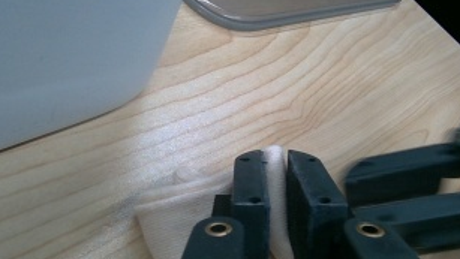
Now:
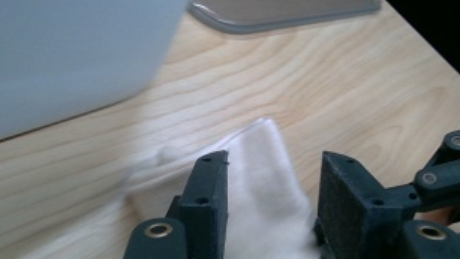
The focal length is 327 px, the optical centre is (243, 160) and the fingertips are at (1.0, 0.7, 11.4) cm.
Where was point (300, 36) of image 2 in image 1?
[314, 32]
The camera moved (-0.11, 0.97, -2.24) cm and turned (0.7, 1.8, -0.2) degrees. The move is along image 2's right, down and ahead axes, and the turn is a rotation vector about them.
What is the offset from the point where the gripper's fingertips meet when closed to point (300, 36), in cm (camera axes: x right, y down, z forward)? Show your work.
Match in image 1: (314, 32)
Lens distortion: small
Without the rotation = (314, 32) rotated by (-0.7, -1.8, 0.2) degrees = (303, 38)
Parallax in x = 303 − 300 = 3 px, too small to triangulate
Depth ≈ 27.4 cm
Right of the camera = (x − centre x) × depth ÷ focal length = (300 − 243) × 27.4 ÷ 327 = 4.8 cm
Down from the camera = (y − centre y) × depth ÷ focal length = (36 − 160) × 27.4 ÷ 327 = -10.4 cm
From the fingertips = (right, down, depth) − fingertips = (4.8, -10.4, 27.4) − (1.0, 0.7, 11.4) = (3.8, -11.1, 16.0) cm
Between the fingers? no
